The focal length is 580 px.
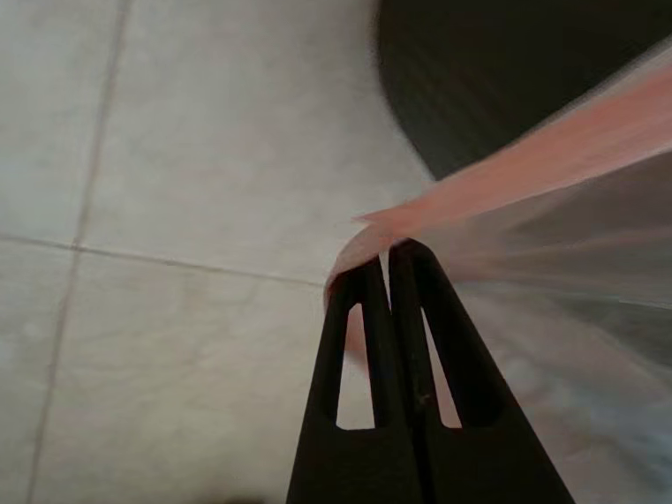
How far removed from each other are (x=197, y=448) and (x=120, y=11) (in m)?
0.349

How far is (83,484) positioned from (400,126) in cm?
38.8

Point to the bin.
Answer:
(522, 34)

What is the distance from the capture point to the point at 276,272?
15.41 inches

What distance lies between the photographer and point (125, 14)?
27.6 centimetres

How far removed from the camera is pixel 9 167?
30.1 cm

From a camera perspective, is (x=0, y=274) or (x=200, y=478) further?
(x=200, y=478)

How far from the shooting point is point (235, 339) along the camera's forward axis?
1.367ft

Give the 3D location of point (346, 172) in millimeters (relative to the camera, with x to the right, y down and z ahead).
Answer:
(6, -50, 362)

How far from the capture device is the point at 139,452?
463 millimetres

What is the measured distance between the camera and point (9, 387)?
0.386 metres

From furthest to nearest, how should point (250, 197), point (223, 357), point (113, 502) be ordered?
point (113, 502)
point (223, 357)
point (250, 197)

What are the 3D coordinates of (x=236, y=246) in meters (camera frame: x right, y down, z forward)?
(-0.065, -0.003, 0.370)

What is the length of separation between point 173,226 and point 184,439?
0.210m

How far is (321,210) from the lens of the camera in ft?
1.222

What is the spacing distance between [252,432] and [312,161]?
25.8 centimetres

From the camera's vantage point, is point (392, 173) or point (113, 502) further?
point (113, 502)

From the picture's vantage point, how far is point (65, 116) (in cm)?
29.5
